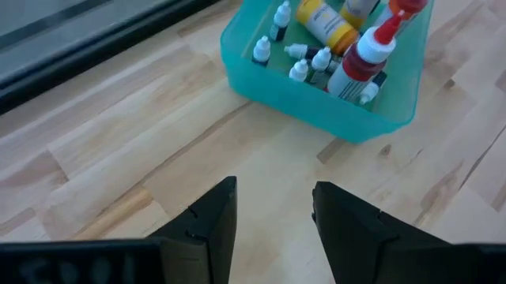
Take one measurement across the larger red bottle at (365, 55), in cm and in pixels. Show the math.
True size ≈ 3.3 cm
Opposite edges: (353, 45), (381, 69)
Apparent size = √((381 − 353)² + (69 − 45)²) = 37 px
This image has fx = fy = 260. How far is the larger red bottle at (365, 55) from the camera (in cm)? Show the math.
Distance from the camera = focal length × true size / apparent size = 260 × 3.3 / 37 = 23.2 cm
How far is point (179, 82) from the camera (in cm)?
28.3
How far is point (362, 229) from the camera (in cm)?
7.0
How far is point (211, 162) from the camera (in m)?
0.255
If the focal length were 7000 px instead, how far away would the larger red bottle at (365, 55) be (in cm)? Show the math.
Distance from the camera = focal length × true size / apparent size = 7000 × 3.3 / 37 = 624.3 cm
